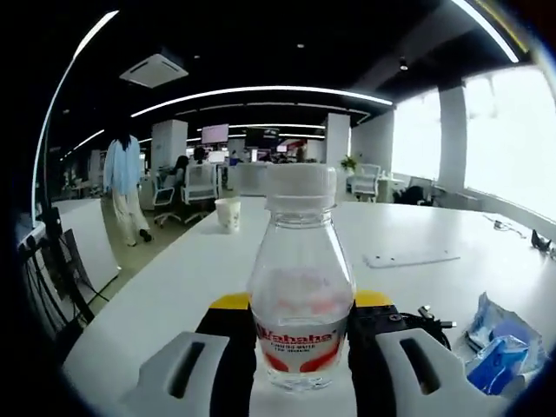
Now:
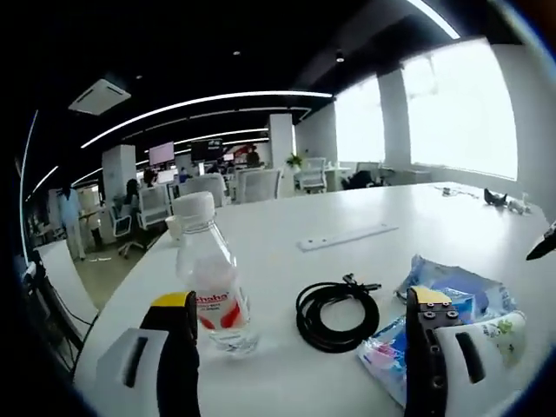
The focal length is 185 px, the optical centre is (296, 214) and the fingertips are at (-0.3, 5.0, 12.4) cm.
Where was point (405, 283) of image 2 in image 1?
[473, 324]
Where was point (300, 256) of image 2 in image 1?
[368, 273]
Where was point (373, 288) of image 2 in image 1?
[447, 326]
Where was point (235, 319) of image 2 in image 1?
[325, 362]
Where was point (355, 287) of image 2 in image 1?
[431, 322]
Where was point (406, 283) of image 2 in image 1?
[475, 324]
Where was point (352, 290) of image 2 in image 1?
[426, 326]
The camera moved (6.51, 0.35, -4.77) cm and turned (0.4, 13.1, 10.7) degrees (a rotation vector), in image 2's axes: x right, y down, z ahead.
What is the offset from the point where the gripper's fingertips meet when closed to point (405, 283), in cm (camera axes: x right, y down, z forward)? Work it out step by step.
In image 1: (473, 324)
Lens distortion: too large to triangulate
Depth ≈ 22.2 cm
Right of the camera ≈ 16.0 cm
Down from the camera ≈ 10.1 cm
Offset = (right, down, depth) - fingertips = (16.0, 10.1, 22.2) - (-0.3, 5.0, 12.4) = (16.3, 5.1, 9.8) cm
Between the fingers? no
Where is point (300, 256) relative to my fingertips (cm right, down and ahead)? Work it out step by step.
In image 1: (368, 273)
Lens distortion: too large to triangulate
Depth ≈ 38.1 cm
Right of the camera ≈ 0.9 cm
Down from the camera ≈ 8.9 cm
Offset = (right, down, depth) - fingertips = (0.9, 8.9, 38.1) - (-0.3, 5.0, 12.4) = (1.2, 3.9, 25.7) cm
Between the fingers? no
